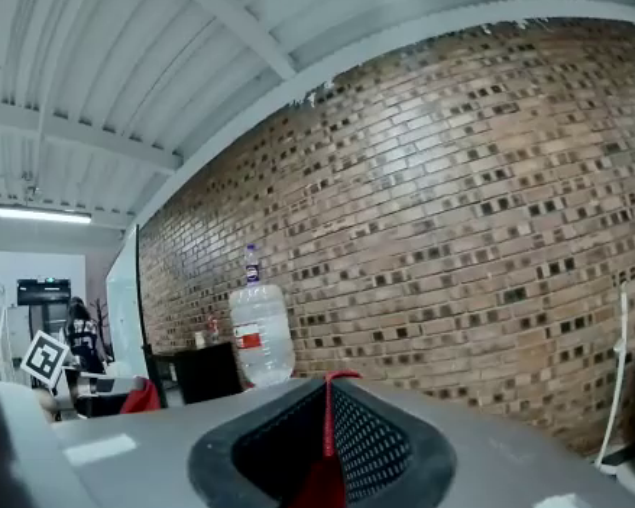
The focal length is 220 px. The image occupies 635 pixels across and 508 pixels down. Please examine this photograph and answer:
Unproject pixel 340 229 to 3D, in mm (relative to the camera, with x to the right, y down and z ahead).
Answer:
(112, -121, 1059)

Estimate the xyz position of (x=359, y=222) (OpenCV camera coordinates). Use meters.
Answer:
(0.196, -0.152, 1.014)

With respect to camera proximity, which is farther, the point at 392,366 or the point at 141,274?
the point at 141,274

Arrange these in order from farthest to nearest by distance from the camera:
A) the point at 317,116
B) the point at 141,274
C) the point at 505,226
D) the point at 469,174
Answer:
the point at 141,274
the point at 317,116
the point at 469,174
the point at 505,226

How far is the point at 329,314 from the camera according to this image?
1.047 metres

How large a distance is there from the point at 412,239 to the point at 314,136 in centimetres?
80.6

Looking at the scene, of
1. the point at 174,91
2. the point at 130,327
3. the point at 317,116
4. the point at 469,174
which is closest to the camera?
the point at 469,174

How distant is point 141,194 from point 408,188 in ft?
10.393

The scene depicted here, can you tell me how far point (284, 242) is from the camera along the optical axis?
1.223 metres

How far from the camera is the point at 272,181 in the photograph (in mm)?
1311

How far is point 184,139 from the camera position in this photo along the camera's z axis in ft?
6.248

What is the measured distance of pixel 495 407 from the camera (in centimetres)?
62.2

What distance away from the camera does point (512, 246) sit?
68.2cm

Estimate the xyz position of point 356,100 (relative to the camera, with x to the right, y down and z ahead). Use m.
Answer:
(0.205, -0.857, 1.082)

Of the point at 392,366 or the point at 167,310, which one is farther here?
the point at 167,310

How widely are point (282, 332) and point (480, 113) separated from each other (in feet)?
4.407

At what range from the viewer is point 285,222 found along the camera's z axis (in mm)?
1232

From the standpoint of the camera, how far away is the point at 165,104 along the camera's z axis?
4.781ft

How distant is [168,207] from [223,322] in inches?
55.85

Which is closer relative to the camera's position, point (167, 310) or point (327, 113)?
point (327, 113)

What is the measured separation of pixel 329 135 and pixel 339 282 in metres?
0.808

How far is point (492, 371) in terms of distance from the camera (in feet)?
2.164

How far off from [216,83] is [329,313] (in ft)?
6.216
